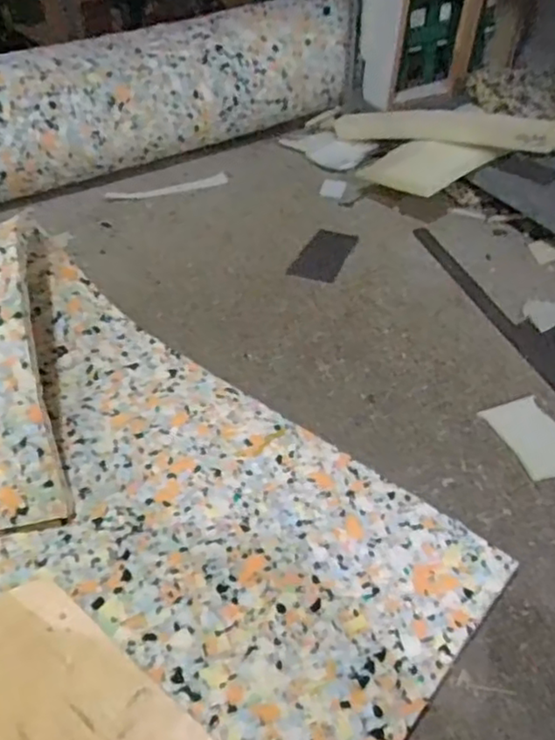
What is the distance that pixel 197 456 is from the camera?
99.9 cm

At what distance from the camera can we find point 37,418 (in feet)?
2.871

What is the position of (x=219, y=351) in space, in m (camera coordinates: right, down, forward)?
(-0.108, -0.034, 1.219)

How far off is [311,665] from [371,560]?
164 mm

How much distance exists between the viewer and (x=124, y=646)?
791mm

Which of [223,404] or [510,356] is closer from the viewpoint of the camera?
[223,404]

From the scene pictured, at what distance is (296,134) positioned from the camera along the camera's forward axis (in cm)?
183.1

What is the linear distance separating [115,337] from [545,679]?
85.9 cm

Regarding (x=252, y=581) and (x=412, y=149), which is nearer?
(x=252, y=581)

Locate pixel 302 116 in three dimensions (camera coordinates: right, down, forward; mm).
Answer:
(69, -693, 1783)

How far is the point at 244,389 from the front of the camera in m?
1.145

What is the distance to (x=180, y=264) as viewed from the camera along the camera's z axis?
141.9 cm

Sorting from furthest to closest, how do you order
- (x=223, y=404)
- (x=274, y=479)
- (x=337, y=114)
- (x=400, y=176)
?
(x=337, y=114)
(x=400, y=176)
(x=223, y=404)
(x=274, y=479)

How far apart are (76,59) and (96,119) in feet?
0.519

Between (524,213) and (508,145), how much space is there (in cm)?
15.2

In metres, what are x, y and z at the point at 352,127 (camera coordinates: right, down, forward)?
(0.196, -0.635, 1.704)

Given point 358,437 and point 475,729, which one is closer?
point 475,729

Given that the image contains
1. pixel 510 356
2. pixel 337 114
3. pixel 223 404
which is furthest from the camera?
pixel 337 114

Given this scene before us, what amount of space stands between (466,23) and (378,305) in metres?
0.841

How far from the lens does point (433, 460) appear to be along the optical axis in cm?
103.1

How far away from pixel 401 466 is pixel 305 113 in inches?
44.49

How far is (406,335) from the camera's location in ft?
4.093

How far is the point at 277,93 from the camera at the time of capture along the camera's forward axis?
1683mm
